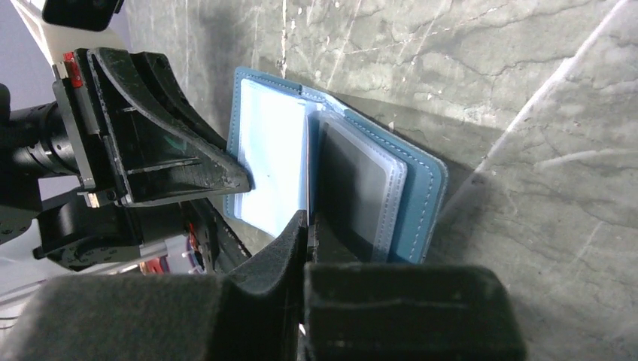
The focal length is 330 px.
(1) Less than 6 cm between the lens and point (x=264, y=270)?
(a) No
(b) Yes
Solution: (a) No
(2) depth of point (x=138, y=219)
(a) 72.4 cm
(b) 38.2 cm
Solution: (b) 38.2 cm
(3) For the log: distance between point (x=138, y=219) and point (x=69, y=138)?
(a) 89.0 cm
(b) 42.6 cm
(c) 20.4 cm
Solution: (c) 20.4 cm
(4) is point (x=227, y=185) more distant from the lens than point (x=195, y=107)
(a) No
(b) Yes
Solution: (a) No
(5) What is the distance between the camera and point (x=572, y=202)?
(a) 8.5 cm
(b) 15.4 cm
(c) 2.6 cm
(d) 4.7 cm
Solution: (a) 8.5 cm
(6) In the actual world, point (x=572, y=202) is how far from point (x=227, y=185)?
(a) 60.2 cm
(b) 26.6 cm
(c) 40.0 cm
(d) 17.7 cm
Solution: (d) 17.7 cm
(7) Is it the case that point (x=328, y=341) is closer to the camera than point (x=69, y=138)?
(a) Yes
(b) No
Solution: (a) Yes
